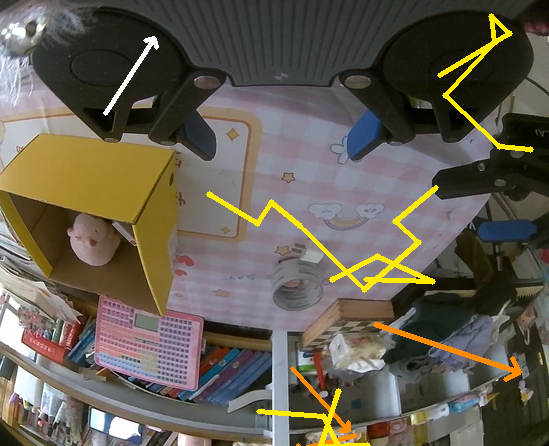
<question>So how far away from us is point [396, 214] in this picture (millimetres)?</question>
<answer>353</answer>
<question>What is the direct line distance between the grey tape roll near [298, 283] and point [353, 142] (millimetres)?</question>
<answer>326</answer>
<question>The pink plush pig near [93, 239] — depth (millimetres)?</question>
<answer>287</answer>
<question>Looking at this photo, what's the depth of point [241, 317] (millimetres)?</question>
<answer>619</answer>
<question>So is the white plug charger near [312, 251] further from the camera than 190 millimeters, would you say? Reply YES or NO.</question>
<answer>YES</answer>
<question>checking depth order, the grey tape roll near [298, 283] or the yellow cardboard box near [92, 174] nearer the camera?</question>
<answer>yellow cardboard box</answer>
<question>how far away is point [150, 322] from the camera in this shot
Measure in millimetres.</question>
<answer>583</answer>
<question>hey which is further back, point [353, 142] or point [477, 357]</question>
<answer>point [477, 357]</answer>
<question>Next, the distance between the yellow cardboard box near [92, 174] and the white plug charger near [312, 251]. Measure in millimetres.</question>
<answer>306</answer>
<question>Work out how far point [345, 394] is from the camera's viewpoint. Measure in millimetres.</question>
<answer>828</answer>
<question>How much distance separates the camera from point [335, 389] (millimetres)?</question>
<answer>812</answer>
